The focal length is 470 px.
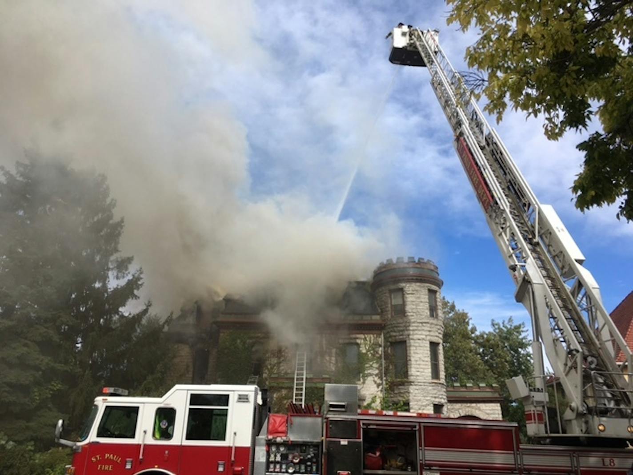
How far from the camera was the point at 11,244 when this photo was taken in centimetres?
1659

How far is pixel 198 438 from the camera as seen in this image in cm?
779

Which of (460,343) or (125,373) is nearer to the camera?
(125,373)

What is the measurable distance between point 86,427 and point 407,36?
14.8 meters

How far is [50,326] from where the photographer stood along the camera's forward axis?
16.6 metres

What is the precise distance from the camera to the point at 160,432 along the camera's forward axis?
7852mm

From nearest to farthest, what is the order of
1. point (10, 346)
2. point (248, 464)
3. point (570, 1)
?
1. point (570, 1)
2. point (248, 464)
3. point (10, 346)

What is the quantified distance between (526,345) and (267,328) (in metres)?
19.7

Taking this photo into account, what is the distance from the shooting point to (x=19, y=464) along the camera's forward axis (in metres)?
11.8

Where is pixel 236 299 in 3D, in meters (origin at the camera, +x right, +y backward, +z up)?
(-4.17, -24.52, -3.26)

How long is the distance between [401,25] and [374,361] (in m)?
14.9

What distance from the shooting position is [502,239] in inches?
405

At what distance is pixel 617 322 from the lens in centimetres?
2006

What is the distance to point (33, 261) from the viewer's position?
16984 millimetres

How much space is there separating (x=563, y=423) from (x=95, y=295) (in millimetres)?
16885

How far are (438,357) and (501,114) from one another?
18.1m

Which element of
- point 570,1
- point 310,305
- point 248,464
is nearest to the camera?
point 570,1

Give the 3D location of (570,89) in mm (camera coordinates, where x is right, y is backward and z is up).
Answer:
(3246, -6008, 1897)

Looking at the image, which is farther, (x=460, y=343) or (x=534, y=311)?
(x=460, y=343)

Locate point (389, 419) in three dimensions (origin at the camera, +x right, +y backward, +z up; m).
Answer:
(1.24, -7.98, -3.09)

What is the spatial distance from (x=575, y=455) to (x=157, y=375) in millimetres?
15088

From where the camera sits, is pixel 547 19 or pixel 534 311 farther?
pixel 534 311

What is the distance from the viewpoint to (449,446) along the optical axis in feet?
25.3
